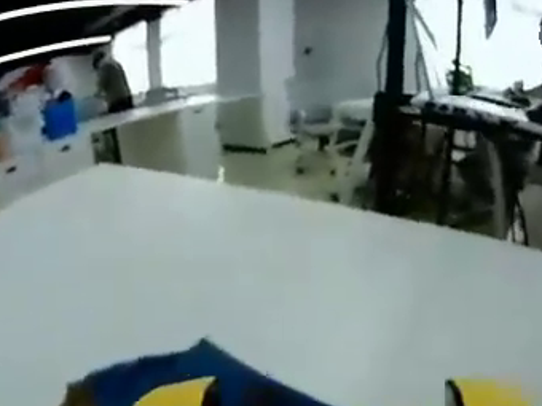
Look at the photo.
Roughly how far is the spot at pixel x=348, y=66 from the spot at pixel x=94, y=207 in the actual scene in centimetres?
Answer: 402.6
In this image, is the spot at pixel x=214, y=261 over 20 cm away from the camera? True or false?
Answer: true
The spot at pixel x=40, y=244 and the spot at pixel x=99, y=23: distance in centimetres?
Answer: 609.7
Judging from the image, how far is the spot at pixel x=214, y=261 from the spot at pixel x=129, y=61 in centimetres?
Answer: 604.7
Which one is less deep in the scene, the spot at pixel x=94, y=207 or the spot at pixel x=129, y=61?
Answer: spot at pixel x=94, y=207
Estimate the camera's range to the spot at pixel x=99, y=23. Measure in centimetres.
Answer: 479.2
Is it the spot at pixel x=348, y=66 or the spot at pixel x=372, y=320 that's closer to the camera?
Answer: spot at pixel x=372, y=320
